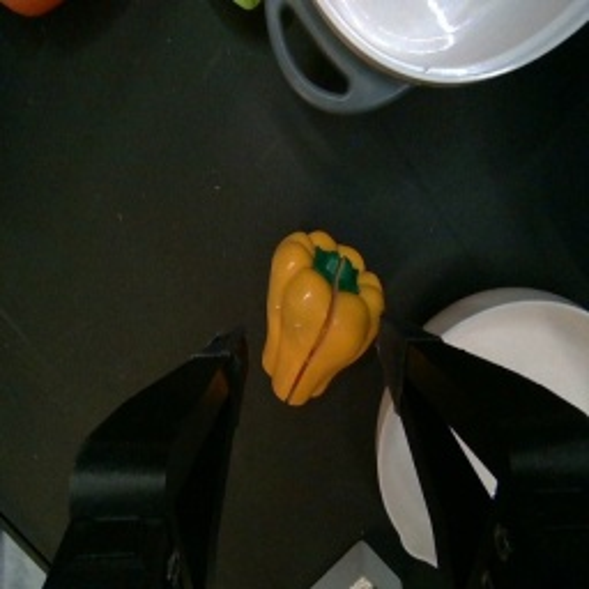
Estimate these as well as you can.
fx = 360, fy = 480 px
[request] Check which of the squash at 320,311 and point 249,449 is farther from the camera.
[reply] Farther: point 249,449
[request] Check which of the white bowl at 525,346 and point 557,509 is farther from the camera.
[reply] Farther: the white bowl at 525,346
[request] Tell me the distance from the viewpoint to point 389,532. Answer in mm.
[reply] It's 219mm away.
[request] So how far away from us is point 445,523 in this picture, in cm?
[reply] The camera is 10.0cm from point 445,523.
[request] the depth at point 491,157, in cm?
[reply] Depth: 16.7cm.
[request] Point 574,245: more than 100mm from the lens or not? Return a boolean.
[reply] True
